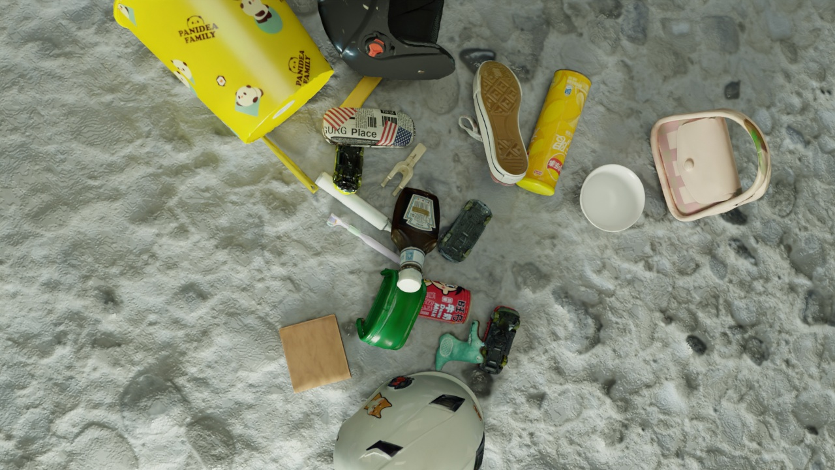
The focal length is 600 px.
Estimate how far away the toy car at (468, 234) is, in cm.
105.2
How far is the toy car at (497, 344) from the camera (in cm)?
105.0
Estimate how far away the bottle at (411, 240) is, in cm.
97.9
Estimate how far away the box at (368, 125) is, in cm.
102.3
